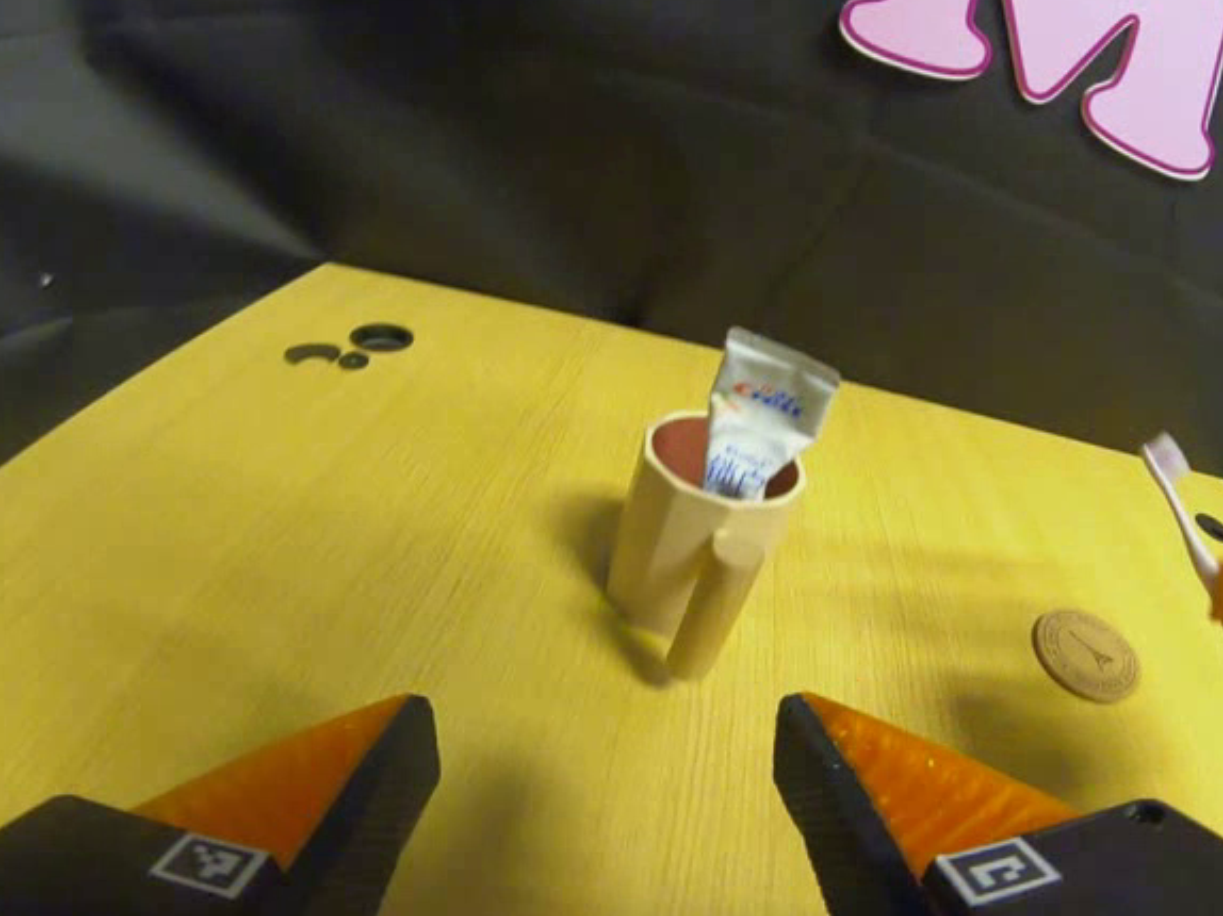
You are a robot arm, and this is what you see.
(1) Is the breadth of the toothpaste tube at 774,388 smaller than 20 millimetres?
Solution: no
